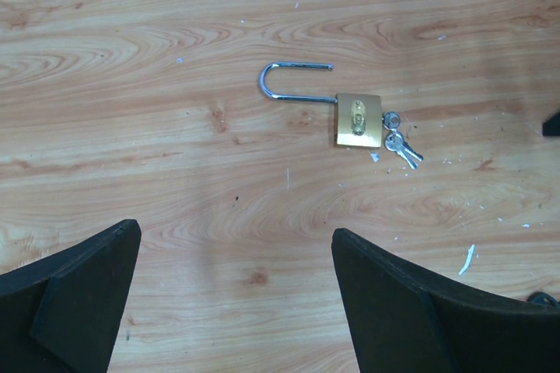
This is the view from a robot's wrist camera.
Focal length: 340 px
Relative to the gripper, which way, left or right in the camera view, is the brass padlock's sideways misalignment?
Right
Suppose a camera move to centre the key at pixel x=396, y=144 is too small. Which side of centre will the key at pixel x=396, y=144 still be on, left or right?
Right
